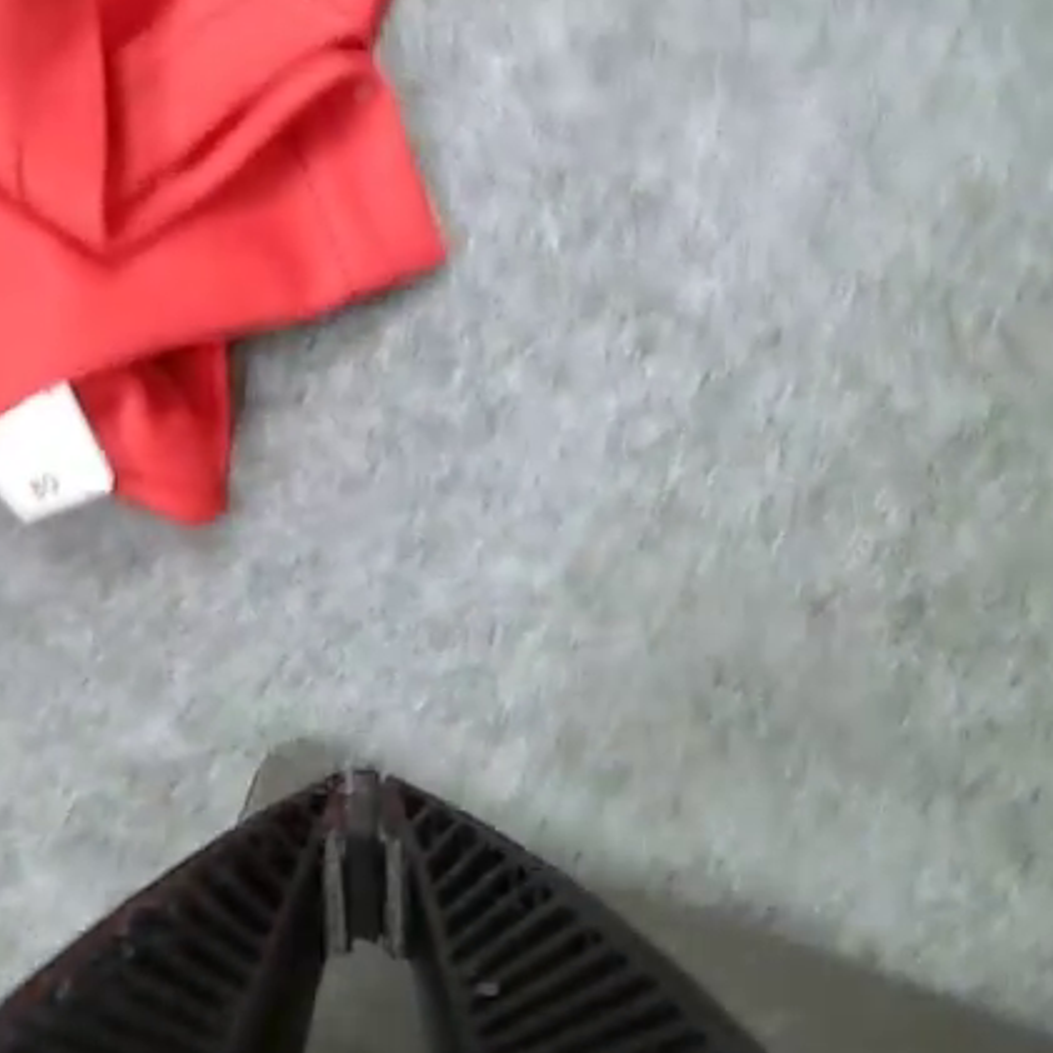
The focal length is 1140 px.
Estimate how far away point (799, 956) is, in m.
0.20
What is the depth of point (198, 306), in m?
0.16
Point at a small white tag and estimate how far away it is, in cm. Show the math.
Position in the image: (41, 458)
Edge pixels: (13, 409), (63, 510)
Size in the image = sqrt((63 - 13)**2 + (510 - 409)**2) = 113 px
True size ~ 1.5 cm
Depth = focal length * true size / size in the image = 1140 * 1.5 / 113 = 15.1 cm
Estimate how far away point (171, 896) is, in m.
0.10
